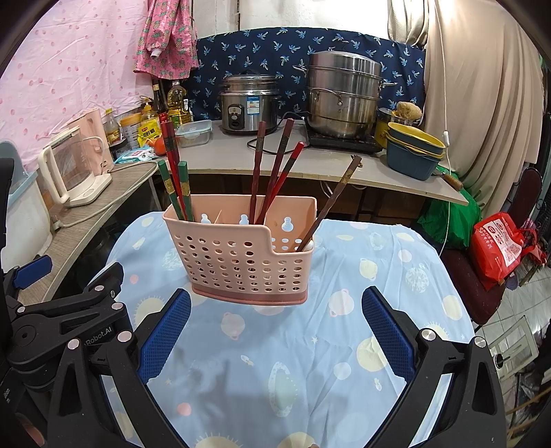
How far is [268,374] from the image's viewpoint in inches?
8.90

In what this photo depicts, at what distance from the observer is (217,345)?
0.834ft

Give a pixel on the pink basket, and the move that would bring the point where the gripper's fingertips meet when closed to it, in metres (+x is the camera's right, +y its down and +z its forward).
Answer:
(241, 262), offset (-0.044, 0.000, 0.125)

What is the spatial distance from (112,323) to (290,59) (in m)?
1.123

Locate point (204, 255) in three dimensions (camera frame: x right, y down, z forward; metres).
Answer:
(-0.091, 0.030, 0.257)

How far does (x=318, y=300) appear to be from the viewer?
30.9 cm

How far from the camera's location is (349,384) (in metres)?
0.208

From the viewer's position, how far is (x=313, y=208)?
10.26 inches

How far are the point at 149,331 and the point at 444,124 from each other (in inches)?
45.72

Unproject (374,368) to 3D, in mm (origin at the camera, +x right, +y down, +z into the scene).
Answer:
(129, 182, 219)

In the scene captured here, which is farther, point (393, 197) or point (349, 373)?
point (393, 197)

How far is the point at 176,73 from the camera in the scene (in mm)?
778

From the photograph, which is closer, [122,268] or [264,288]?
[122,268]

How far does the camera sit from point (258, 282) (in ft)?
0.911

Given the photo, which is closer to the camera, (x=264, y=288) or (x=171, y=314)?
(x=171, y=314)

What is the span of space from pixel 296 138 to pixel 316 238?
554 mm

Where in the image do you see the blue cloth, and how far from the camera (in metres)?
(310, 362), 0.237 metres

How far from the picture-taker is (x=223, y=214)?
288mm

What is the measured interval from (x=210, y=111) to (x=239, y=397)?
4.189 ft
